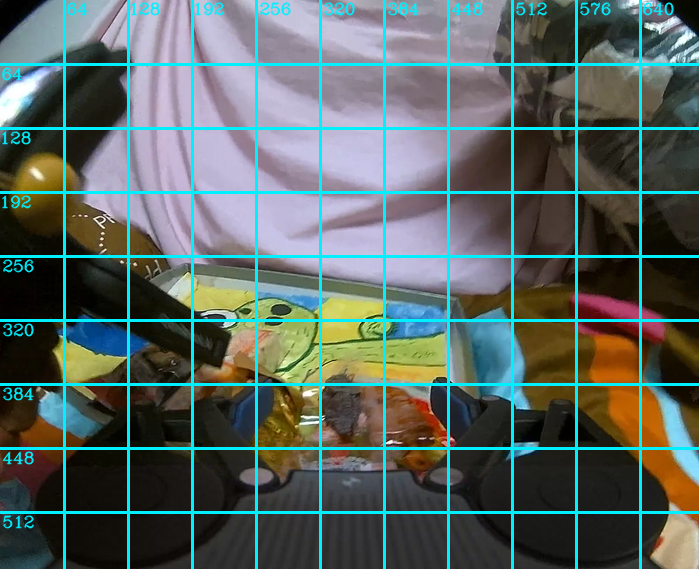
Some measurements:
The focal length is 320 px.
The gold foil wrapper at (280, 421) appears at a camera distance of 0.18 meters.
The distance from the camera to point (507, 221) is 0.40 meters.
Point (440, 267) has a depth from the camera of 0.38 meters.
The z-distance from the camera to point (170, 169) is 0.40 meters.
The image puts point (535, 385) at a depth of 0.20 meters.
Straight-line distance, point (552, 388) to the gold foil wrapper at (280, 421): 0.18 meters.
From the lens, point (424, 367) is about 0.28 meters away.
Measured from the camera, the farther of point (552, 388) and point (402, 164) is point (402, 164).
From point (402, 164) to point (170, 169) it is 0.34 meters.
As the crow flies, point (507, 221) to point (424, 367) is 0.26 meters.
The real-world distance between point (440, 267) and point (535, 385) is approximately 0.21 meters.
